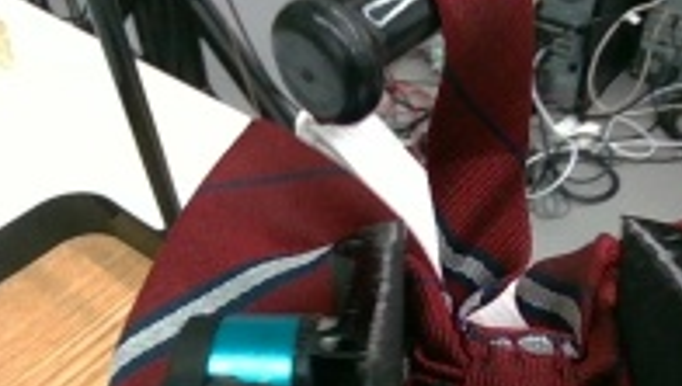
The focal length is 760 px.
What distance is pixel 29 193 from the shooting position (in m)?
0.353

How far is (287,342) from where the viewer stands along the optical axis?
0.256ft

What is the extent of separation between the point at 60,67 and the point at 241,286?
37.2cm

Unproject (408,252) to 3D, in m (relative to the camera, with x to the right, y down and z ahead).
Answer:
(0.010, 0.008, 0.103)

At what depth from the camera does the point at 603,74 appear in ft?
4.806

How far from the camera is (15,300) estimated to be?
28.4 centimetres

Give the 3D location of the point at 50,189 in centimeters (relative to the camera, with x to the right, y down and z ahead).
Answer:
(-12.7, -0.1, 35.4)

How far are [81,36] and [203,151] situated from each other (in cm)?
15.2

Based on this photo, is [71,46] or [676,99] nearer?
[71,46]

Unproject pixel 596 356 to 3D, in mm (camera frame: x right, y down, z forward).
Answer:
(37, 23, 103)

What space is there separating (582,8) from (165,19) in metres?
0.720

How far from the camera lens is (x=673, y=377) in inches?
3.13

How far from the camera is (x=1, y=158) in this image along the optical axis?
0.372 metres

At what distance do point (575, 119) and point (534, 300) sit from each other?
4.521ft

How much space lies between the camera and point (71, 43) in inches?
18.64

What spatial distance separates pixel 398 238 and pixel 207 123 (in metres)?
0.315

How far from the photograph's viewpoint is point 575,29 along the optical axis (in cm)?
137.0

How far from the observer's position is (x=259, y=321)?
8.3 centimetres

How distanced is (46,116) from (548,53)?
1191 millimetres
